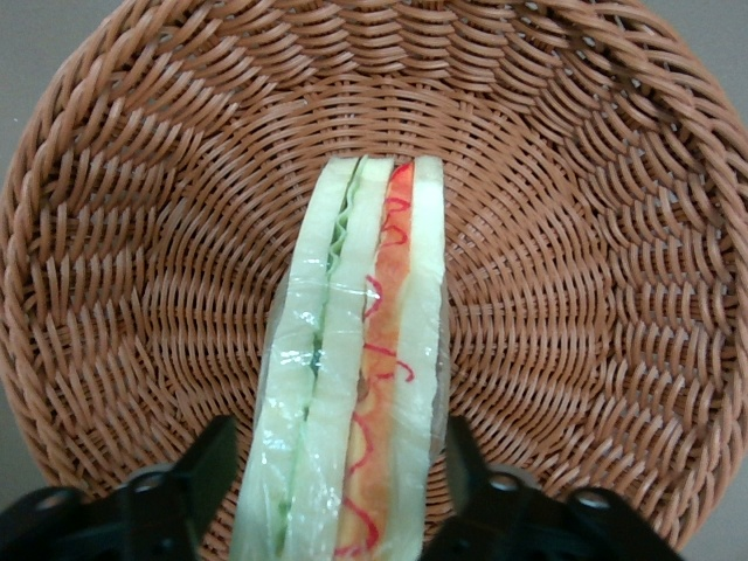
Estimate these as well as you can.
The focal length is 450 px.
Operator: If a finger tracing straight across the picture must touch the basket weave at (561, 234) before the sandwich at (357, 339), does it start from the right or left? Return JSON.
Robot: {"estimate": "right"}
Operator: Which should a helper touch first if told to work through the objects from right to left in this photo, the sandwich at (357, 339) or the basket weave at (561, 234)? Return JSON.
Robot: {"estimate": "the basket weave"}
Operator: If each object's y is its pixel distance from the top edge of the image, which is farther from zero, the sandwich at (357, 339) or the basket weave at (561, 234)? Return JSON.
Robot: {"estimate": "the sandwich"}
